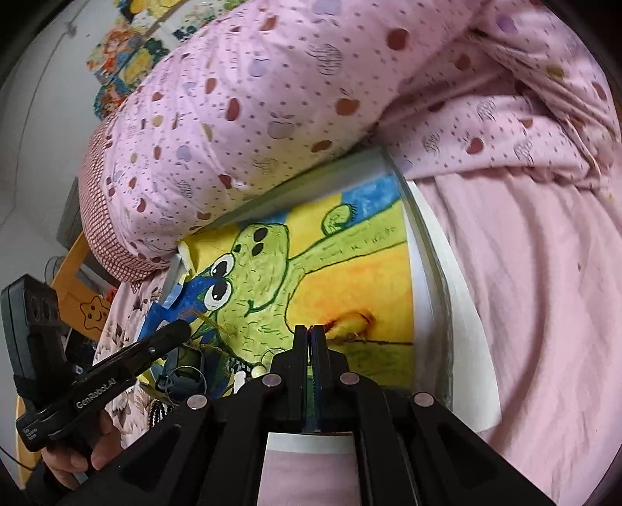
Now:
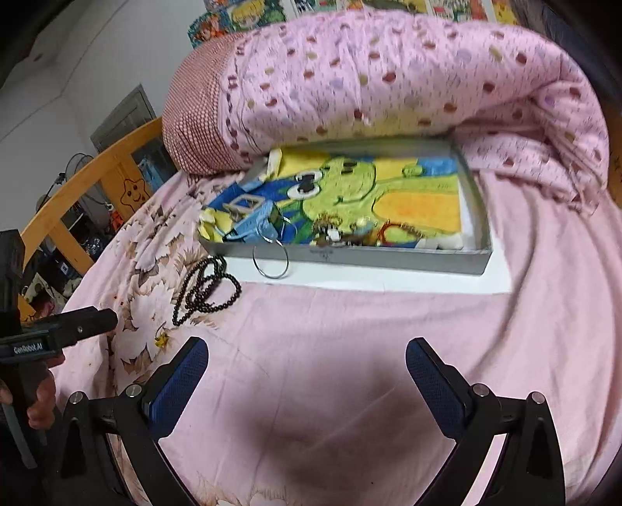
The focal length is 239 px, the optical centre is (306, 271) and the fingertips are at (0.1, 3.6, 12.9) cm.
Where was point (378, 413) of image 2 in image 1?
out of view
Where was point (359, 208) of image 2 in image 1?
[271, 318]
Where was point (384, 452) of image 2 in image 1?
out of view
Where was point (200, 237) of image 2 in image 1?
[140, 384]
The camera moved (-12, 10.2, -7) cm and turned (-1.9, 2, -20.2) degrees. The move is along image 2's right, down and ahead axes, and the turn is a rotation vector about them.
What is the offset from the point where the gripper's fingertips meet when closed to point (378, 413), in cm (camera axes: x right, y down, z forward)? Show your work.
Same point in image 1: out of view, so can't triangulate
Estimated depth ≈ 14.1 cm
Right of the camera ≈ 5.0 cm
Down from the camera ≈ 9.9 cm
From the fingertips = (right, down, depth) − fingertips = (5.0, 9.9, 14.1) − (0.1, 3.6, 12.9) = (4.9, 6.3, 1.2) cm
Is that point where the fingertips would close? no
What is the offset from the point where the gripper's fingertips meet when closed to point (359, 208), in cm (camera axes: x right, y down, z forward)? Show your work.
Same point in image 1: (271, 318)
Lens distortion: small
With the camera's turn undone = (271, 318) rotated by (1.9, -2, 20.2) degrees = (250, 294)
Shift in x = 250 − 359 = -109 px
Pixels from centre = 250 − 306 = -56 px
Depth = (focal length × move right − pixels from centre × move ahead) ÷ shift = (239 × (-12) − (-56) × (-7)) ÷ (-109) = (-2868 − 392) ÷ (-109) = -3260 ÷ (-109) = 29.9 cm
Right of the camera ≈ 6.9 cm
Down from the camera ≈ -8.2 cm
From the fingertips = (right, down, depth) − fingertips = (6.9, -8.2, 29.9) − (0.1, 3.6, 12.9) = (6.8, -11.8, 17.0) cm
Is that point where the fingertips would close? no
